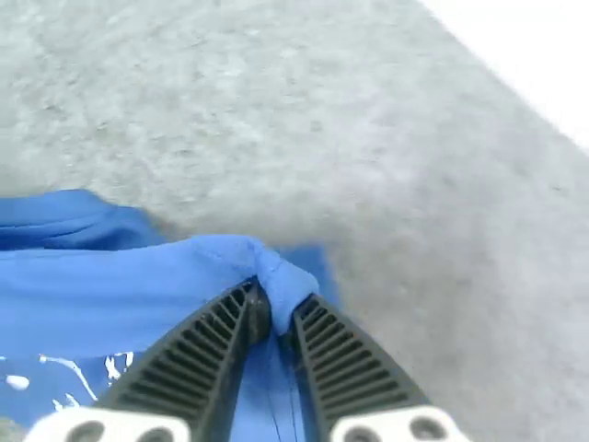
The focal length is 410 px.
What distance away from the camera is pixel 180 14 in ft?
0.87

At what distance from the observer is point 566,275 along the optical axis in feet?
1.03

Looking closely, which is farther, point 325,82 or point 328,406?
point 325,82

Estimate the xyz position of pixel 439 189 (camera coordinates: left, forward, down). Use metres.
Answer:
(-0.097, 0.297, -0.023)

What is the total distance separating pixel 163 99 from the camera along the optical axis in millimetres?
259

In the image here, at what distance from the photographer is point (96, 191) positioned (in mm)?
246

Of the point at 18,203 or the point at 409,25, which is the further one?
the point at 409,25

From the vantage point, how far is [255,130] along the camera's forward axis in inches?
10.66

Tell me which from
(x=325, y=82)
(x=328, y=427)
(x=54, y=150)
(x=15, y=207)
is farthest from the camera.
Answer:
(x=325, y=82)

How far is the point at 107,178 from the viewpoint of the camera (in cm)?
24.8

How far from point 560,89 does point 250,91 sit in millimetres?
233

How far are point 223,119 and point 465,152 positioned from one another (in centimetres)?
17.5

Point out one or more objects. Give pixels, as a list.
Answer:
- blue shirt [109,295]

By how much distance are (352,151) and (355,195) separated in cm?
3.1

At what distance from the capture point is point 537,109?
0.32 metres

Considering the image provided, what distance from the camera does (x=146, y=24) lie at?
26.0 centimetres

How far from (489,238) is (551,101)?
0.12 m

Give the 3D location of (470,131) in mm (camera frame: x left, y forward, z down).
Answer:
(-123, 307, -66)
